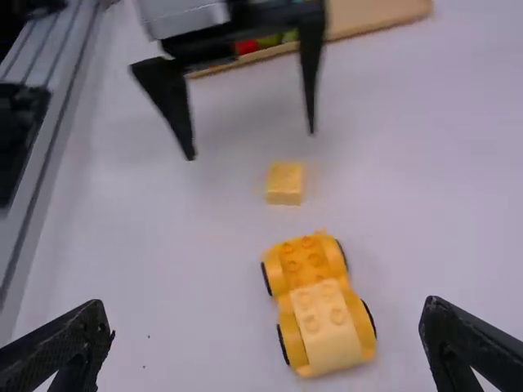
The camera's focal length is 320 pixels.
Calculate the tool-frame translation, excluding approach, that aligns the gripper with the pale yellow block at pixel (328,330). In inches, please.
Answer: right: 1.5, down: 3.2
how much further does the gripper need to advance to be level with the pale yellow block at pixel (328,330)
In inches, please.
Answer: 2.6
